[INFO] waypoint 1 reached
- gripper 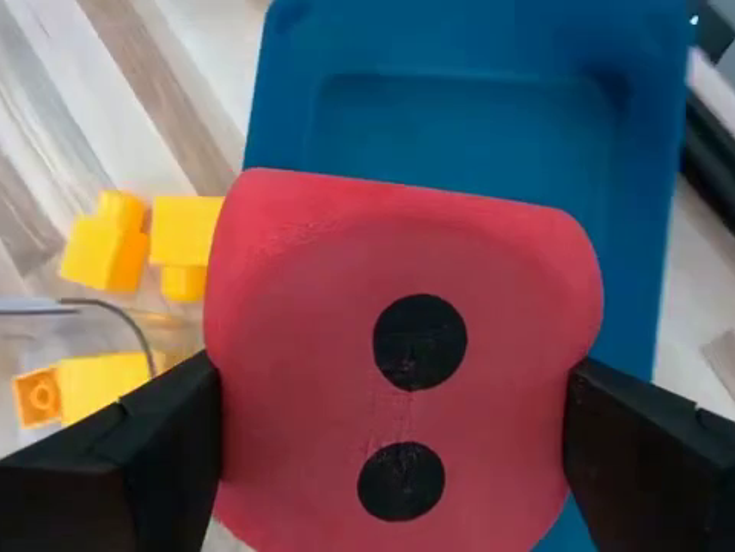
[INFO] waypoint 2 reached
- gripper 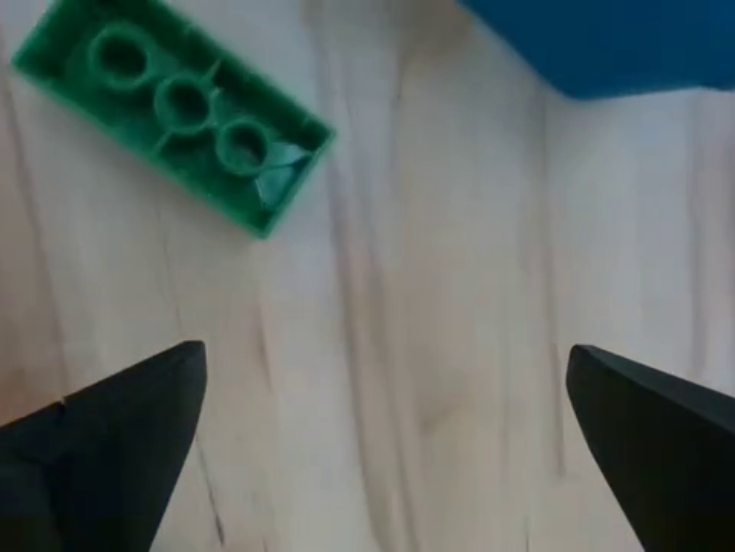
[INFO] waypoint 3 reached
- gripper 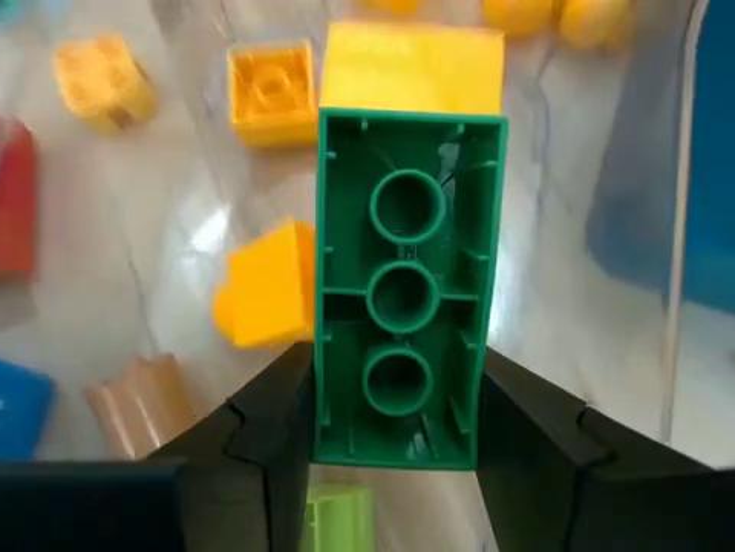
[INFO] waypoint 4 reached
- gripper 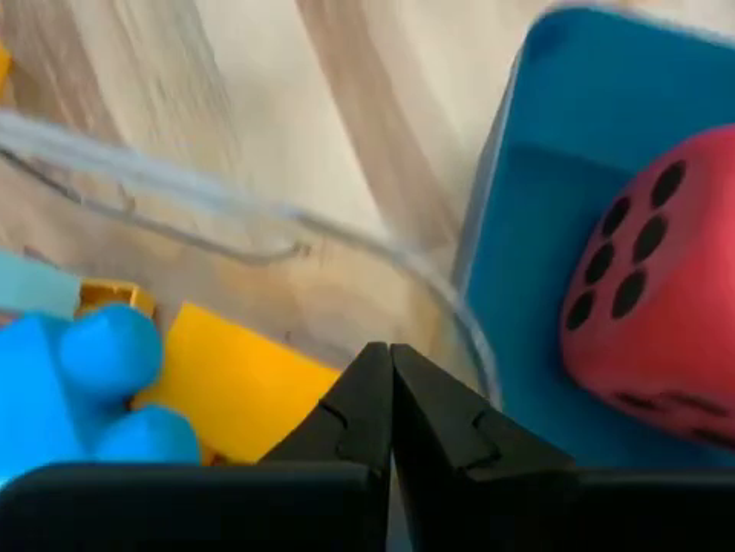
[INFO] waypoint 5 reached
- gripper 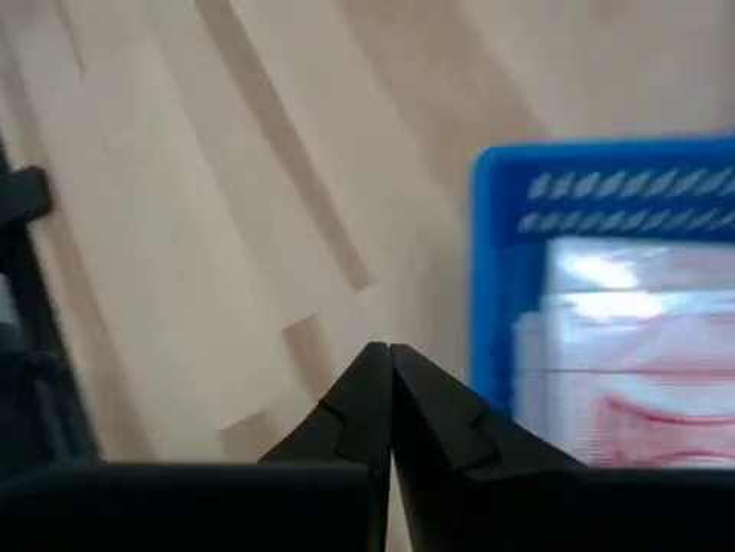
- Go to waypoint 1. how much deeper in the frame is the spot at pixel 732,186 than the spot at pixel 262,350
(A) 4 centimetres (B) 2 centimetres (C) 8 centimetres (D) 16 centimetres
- (D)
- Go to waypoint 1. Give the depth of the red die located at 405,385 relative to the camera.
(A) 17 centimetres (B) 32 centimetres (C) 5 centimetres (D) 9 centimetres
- (D)
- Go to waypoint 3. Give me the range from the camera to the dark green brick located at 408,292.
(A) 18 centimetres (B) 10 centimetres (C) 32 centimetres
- (B)
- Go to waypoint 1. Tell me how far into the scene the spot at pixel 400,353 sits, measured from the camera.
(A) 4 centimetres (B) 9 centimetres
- (B)
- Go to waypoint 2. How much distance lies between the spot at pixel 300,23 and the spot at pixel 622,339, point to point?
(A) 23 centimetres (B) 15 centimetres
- (B)
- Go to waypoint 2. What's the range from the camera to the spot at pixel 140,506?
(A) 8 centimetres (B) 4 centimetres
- (A)
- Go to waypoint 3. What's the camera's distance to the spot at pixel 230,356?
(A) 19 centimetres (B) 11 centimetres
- (A)
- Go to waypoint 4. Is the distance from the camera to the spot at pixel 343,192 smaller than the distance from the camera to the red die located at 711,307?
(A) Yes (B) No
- (B)
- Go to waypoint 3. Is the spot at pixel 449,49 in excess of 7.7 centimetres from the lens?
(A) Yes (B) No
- (A)
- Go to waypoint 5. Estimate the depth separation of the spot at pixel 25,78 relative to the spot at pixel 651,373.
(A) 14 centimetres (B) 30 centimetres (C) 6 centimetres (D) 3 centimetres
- (A)
